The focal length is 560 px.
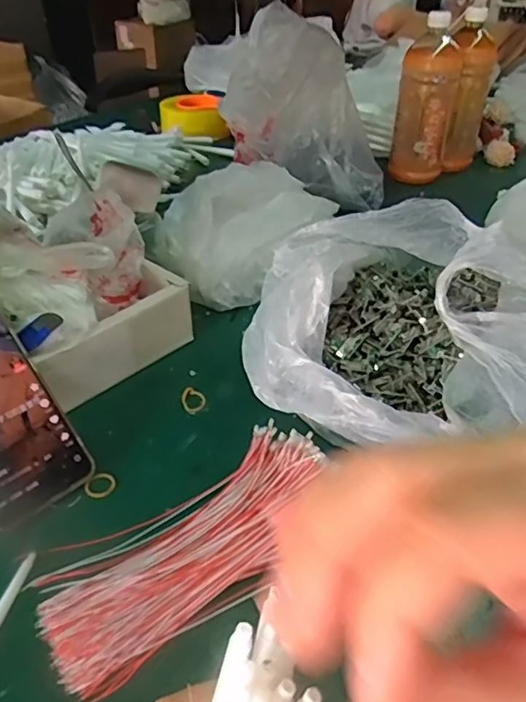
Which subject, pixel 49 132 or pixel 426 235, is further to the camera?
pixel 49 132

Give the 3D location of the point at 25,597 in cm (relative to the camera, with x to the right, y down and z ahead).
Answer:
(-14.4, 15.0, 33.8)

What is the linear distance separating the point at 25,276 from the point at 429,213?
344 millimetres

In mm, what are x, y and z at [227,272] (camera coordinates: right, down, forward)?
(-37, -84, 595)

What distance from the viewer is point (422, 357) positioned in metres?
0.49

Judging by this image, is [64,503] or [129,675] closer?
[129,675]

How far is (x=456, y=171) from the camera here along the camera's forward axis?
3.097 feet

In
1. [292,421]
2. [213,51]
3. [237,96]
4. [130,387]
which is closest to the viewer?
[292,421]

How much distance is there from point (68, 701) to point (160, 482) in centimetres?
15.0

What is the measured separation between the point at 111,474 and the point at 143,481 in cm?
2.5

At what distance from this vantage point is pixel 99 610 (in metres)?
0.31

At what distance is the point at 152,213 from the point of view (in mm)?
618

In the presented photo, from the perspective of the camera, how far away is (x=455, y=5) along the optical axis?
7.755 ft

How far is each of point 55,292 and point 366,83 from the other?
89.7 cm

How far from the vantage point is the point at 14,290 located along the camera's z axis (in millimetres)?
431

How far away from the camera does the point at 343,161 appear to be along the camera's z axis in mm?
785

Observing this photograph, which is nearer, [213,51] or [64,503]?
[64,503]

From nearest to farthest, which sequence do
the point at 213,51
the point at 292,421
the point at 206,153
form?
1. the point at 292,421
2. the point at 206,153
3. the point at 213,51

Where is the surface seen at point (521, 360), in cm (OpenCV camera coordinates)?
(20.2, 0.7, 43.9)

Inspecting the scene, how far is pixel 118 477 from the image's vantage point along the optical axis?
413 millimetres

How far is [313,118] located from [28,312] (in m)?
0.49

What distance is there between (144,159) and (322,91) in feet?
0.91

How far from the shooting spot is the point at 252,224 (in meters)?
0.61
